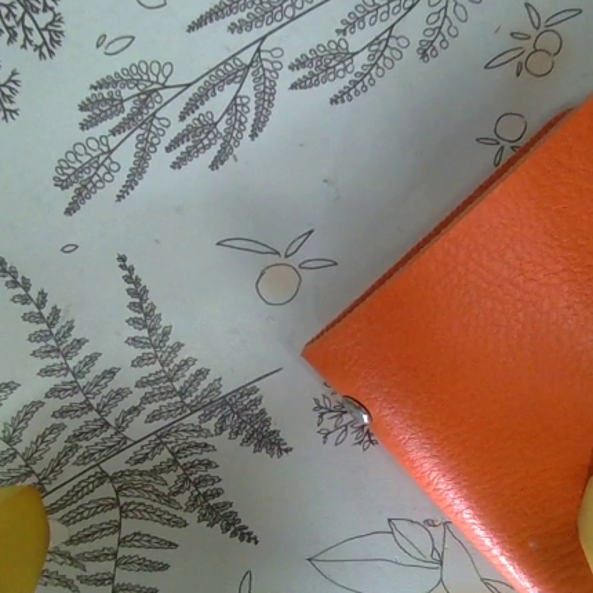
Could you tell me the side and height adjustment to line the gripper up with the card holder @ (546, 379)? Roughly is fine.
Right by 4 cm and up by 2 cm
